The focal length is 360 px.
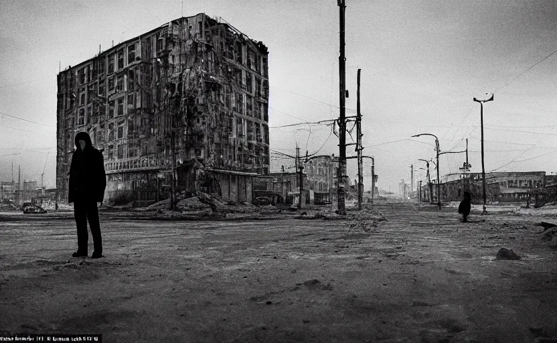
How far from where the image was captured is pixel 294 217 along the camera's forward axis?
65.0 feet

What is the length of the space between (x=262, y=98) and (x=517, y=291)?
1711 inches

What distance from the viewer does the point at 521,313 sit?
2.75 metres

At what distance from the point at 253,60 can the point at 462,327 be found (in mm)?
44535

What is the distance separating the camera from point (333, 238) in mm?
8438

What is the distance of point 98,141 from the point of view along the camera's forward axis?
1676 inches

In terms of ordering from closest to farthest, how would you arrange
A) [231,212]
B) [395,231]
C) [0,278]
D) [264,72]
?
[0,278] → [395,231] → [231,212] → [264,72]

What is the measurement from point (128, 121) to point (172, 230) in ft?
103

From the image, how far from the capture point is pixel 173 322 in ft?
8.30

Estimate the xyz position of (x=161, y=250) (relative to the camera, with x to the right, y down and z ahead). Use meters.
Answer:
(-2.03, 1.38, 6.16)

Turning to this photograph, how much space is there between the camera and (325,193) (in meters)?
68.4

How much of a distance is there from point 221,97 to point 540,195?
38.9 metres

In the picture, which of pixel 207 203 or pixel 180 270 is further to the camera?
pixel 207 203

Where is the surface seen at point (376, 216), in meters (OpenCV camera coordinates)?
(5.60, 2.58, 20.28)

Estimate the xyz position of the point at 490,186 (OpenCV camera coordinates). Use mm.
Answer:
(40575, 2884, 68062)

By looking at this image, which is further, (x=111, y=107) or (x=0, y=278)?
(x=111, y=107)

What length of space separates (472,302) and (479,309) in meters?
0.21

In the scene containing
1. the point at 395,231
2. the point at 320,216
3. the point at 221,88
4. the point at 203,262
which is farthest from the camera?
the point at 221,88

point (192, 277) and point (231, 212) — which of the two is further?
point (231, 212)

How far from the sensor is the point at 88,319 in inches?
102

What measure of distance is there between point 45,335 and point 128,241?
571 centimetres

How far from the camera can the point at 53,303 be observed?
2.94 meters

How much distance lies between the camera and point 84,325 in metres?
2.47
